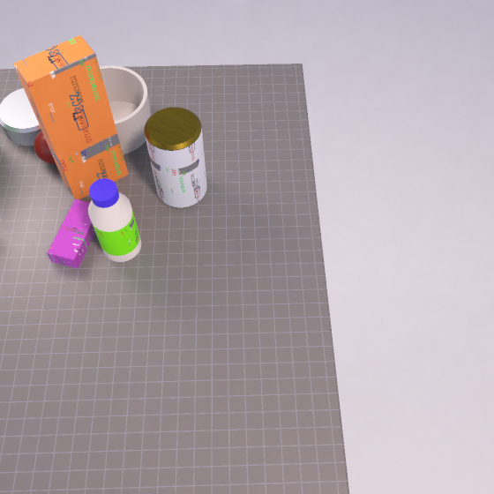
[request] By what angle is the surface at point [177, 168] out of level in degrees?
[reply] 90
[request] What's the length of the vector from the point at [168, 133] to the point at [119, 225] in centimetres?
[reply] 11.8
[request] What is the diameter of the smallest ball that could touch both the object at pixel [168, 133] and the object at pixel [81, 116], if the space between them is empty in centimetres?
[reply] 4.4
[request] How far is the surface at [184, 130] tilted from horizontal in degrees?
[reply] 0
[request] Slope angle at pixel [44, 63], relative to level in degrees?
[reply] 0
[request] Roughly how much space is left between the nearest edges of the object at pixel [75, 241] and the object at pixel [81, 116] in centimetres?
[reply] 1.2
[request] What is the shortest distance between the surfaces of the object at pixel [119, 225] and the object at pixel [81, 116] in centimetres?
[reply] 6.9
